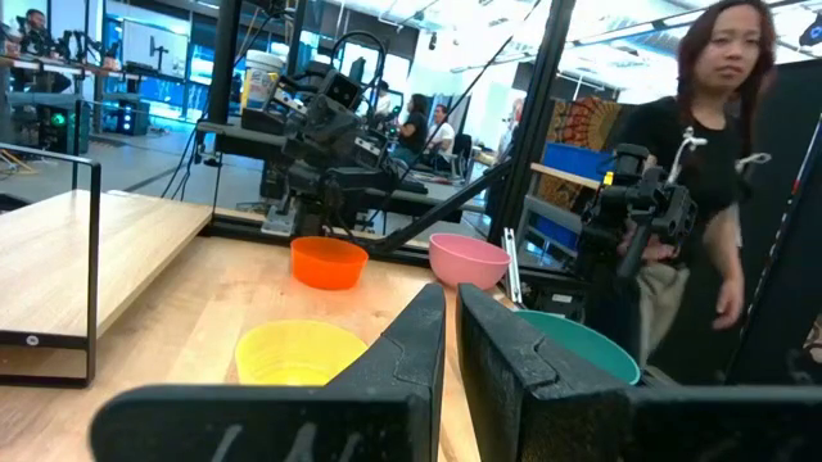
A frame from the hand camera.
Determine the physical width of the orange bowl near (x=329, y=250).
4.1 inches

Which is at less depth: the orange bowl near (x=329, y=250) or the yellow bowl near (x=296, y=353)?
the yellow bowl

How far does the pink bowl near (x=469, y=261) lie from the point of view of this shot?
25.8 inches

